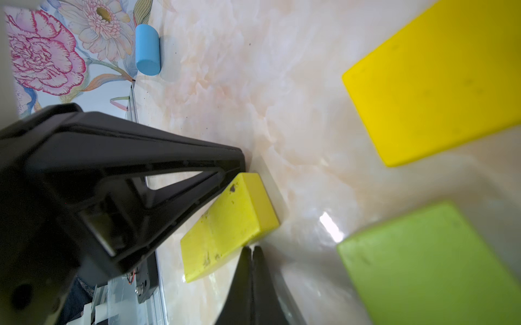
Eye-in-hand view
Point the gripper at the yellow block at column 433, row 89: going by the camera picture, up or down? Up.
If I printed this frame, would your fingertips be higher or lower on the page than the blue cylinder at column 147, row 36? Lower.
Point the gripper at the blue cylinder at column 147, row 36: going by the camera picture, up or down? Up.
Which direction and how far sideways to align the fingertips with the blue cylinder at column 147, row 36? Left by 14.8 cm.
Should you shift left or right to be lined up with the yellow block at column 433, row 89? Right.
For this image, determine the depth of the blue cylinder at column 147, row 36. 24.5 cm.
